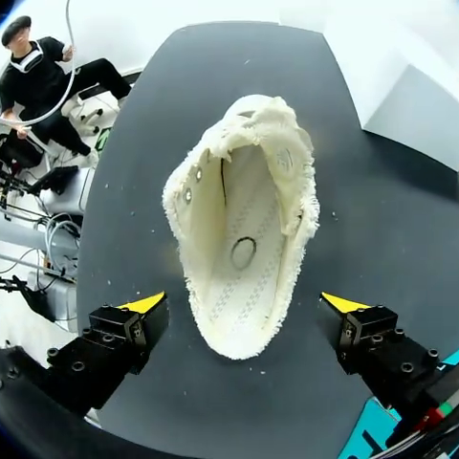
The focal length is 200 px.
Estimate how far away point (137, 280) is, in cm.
19.4
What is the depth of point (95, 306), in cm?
18.5
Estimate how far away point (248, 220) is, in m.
0.199
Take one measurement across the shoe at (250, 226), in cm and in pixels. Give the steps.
True size ≈ 8.5 cm
Edge pixels: (173, 234), (318, 220)
Size in pixels = √((318 − 173)² + (234 − 220)²) = 146 px
